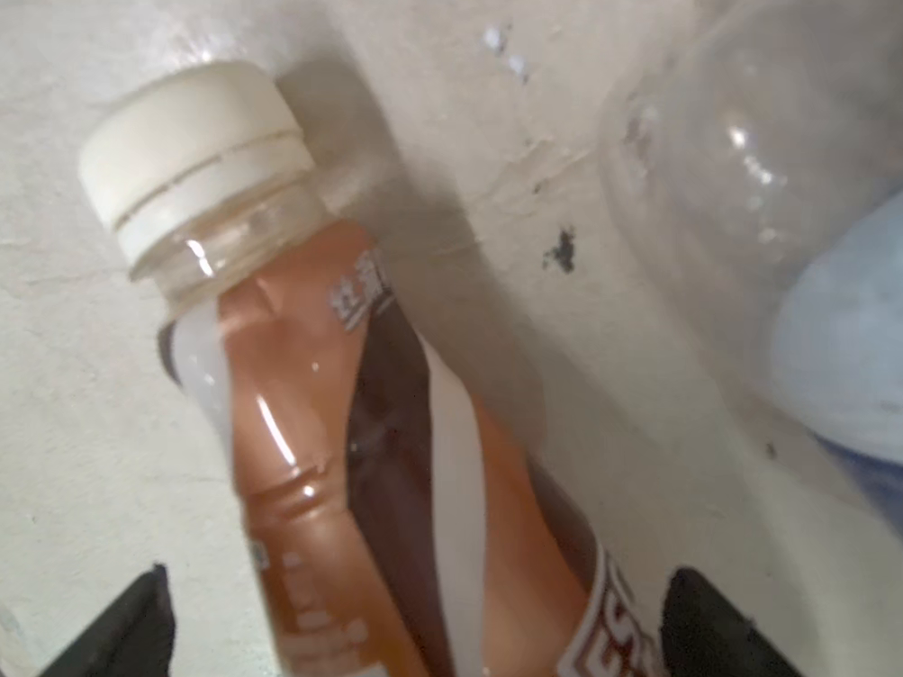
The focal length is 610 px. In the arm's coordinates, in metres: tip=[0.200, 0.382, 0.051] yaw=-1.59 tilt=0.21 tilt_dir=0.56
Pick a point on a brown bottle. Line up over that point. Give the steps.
Brown bottle: at (465, 651)
Spot straight below the gripper: (410, 627)
Offset right in the image ≈ 0.009 m
Offset up in the image ≈ 0.014 m, ignoring height (the point only appears below the landing spot because of the viewpoint)
Image right, in the arm's axes = (cos(yaw), sin(yaw)) = (cos(-1.59), sin(-1.59)) = (-0.019, -1.000)
Image up, in the arm's axes = (-sin(yaw), cos(yaw)) = (1.000, -0.019)
Move = offset right × image right + offset up × image up = 0.009 × (-0.019, -1.000) + 0.014 × (1.000, -0.019) = (0.014, -0.009) m
Target = tip + move = (0.200, 0.382) + (0.014, -0.009) = (0.214, 0.373) m
Length of the move = √(0.014² + (-0.009)²) = 0.017 m
Lined up to begin with (within 0.02 m)? 0.017 < 0.02, so yes
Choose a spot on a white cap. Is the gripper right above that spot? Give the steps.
White cap: at (202, 137)
Spot straight below the gripper: (410, 627)
Offset right in the image ≈ -0.027 m
Offset up in the image ≈ 0.069 m
Image right, in the arm's axes = (cos(yaw), sin(yaw)) = (cos(-1.59), sin(-1.59)) = (-0.019, -1.000)
Image up, in the arm's axes = (-sin(yaw), cos(yaw)) = (1.000, -0.019)
Move = offset right × image right + offset up × image up = -0.027 × (-0.019, -1.000) + 0.069 × (1.000, -0.019) = (0.070, 0.026) m
Target = tip + move = (0.200, 0.382) + (0.070, 0.026) = (0.270, 0.408) m
Length of the move = √(0.070² + 0.026²) = 0.075 m
Lined up (within 0.02 m)? 0.075 ≥ 0.02, so no
